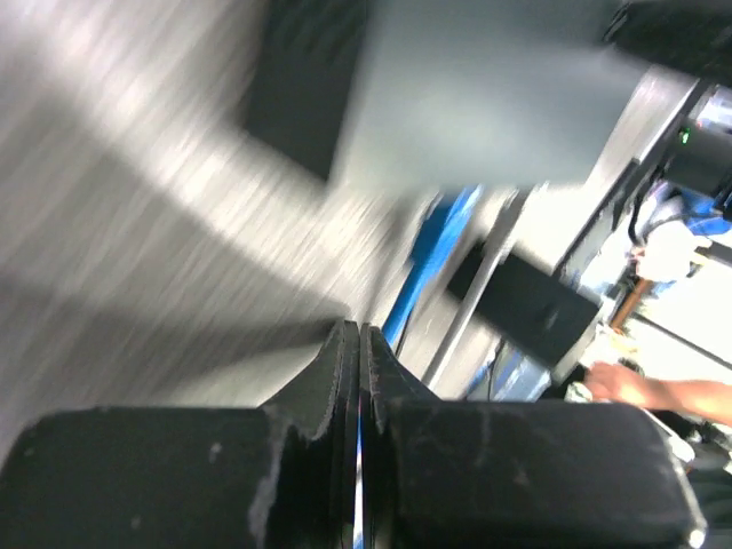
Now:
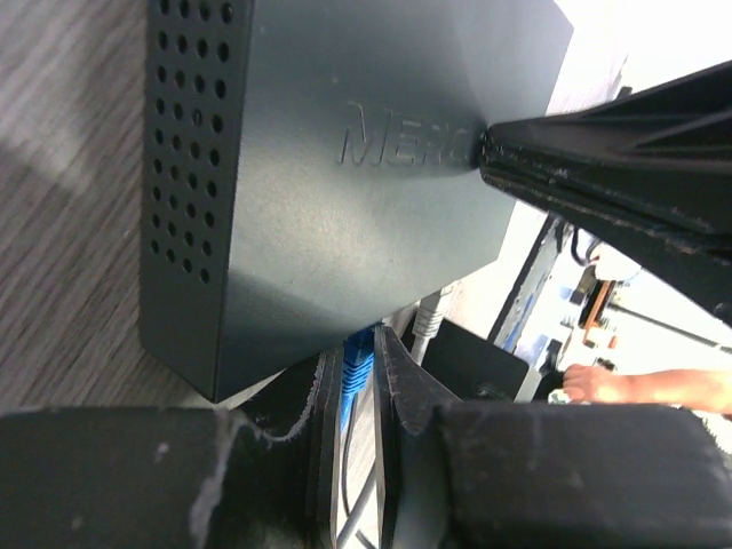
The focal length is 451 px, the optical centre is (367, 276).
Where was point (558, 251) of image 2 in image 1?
[613, 229]
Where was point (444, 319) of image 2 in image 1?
[514, 247]
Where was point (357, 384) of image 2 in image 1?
[432, 272]
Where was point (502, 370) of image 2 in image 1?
[571, 302]
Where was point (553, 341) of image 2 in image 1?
hidden
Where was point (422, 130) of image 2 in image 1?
out of view
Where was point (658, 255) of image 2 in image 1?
out of view
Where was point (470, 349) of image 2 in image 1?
[538, 278]
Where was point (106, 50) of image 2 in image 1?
out of view
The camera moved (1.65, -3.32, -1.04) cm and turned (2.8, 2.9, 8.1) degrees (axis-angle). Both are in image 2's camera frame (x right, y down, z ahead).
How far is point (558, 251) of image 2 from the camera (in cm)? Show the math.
In image 1: (613, 229)
Lens distortion: small
Without the rotation = (613, 229) rotated by (-2.8, -2.9, -8.1) degrees = (576, 221)
Parallax in y = 221 − 251 = -30 px
Pixels from centre = 221 − 276 = -55 px
Depth = (focal length × move down − pixels from centre × move ahead) / parallax = (451 × (-3.32) − (-55) × (-1.04)) / (-30) = (-1497.32 − 57.2) / (-30) = -1554.52 / (-30) = 51.8 cm
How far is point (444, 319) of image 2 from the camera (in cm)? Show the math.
In image 1: (514, 247)
Lens distortion: small
Without the rotation = (514, 247) rotated by (-2.8, -2.9, -8.1) degrees = (485, 251)
Parallax in y = 251 − 319 = -68 px
Pixels from centre = 251 − 276 = -25 px
Depth = (focal length × move down − pixels from centre × move ahead) / parallax = (451 × (-3.32) − (-25) × (-1.04)) / (-68) = (-1497.32 − 26) / (-68) = -1523.32 / (-68) = 22.4 cm
